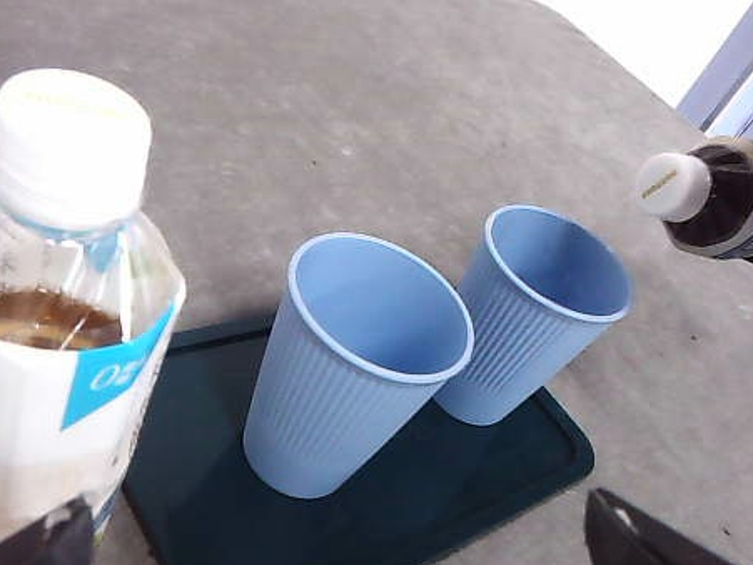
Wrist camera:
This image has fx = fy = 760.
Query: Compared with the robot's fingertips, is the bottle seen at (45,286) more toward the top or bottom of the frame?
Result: The bottle seen at (45,286) is closer to the top edge than the robot's fingertips.
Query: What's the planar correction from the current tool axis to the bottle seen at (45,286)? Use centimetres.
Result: Aligning the claw with the bottle seen at (45,286) in gripper coordinates takes 6.4 centimetres left and 2.3 centimetres up.
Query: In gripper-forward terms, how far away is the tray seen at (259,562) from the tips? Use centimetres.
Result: 17.3 centimetres more.
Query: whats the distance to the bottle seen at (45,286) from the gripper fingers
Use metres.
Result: Estimated at 0.085 metres.
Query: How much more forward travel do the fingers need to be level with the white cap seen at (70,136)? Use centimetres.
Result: Still 4.7 centimetres.
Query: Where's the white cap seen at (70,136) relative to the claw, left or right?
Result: Left.
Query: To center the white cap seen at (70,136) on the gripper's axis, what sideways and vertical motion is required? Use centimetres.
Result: The gripper should go 5.3 centimetres left and 5.5 centimetres up.
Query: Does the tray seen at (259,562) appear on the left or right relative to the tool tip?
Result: For the tray seen at (259,562), it's left.
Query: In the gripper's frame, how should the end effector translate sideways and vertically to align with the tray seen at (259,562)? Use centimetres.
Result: The sideways and vertical offset from the gripper's axis to the tray seen at (259,562) is 3.7 centimetres left and 14.1 centimetres down.
